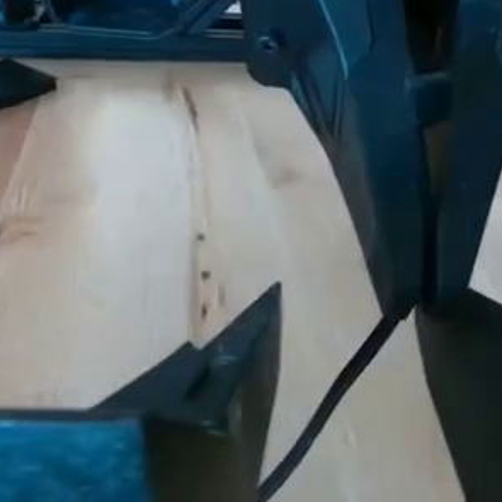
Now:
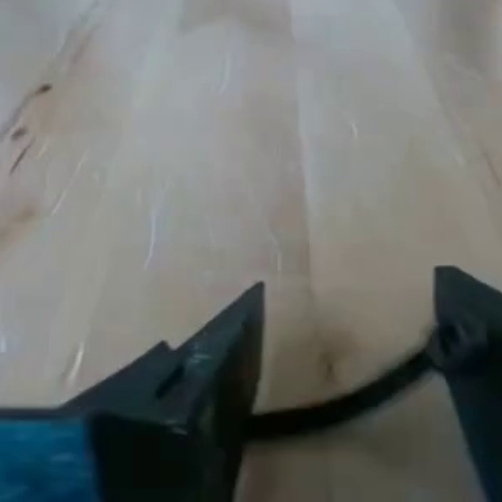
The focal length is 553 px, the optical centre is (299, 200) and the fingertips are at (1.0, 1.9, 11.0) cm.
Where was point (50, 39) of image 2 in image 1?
[174, 190]
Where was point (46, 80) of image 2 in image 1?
[197, 230]
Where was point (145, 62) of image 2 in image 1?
[263, 215]
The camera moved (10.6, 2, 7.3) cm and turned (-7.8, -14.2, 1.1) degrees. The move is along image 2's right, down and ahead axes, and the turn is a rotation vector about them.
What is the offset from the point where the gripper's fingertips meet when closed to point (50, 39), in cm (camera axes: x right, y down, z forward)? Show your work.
In image 1: (174, 190)
Lens distortion: small
With the camera's turn undone = (174, 190) rotated by (7.8, 14.2, -1.1) degrees = (312, 116)
Disparity in x = 312 − 50 = 262 px
Pixels from centre = 312 − 299 = 13 px
Depth = (focal length × move right − pixels from centre × move ahead) / disparity = (553 × 10.6 − 13 × 7.3) / 262 = (5861.8 − 94.9) / 262 = 5766.9 / 262 = 22.0 cm
Right of the camera = (x − centre x) × depth / focal length = (50 − 299) × 22.0 / 553 = -9.9 cm
Down from the camera = (y − centre y) × depth / focal length = (39 − 200) × 22.0 / 553 = -6.4 cm
From the fingertips = (right, down, depth) − fingertips = (-9.9, -6.4, 22.0) − (1.0, 1.9, 11.0) = (-10.9, -8.3, 11.0) cm
Between the fingers? no
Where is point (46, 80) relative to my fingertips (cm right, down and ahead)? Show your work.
In image 1: (197, 230)
Lens distortion: small
With the camera's turn undone = (197, 230) rotated by (7.8, 14.2, -1.1) degrees = (335, 155)
Disparity in x = 335 − 46 = 289 px
Pixels from centre = 335 − 299 = 36 px
Depth = (focal length × move right − pixels from centre × move ahead) / disparity = (553 × 10.6 − 36 × 7.3) / 289 = (5861.8 − 262.8) / 289 = 5599 / 289 = 19.4 cm
Right of the camera = (x − centre x) × depth / focal length = (46 − 299) × 19.4 / 553 = -8.9 cm
Down from the camera = (y − centre y) × depth / focal length = (80 − 200) × 19.4 / 553 = -4.2 cm
From the fingertips = (right, down, depth) − fingertips = (-8.9, -4.2, 19.4) − (1.0, 1.9, 11.0) = (-9.9, -6.1, 8.4) cm
Between the fingers? no
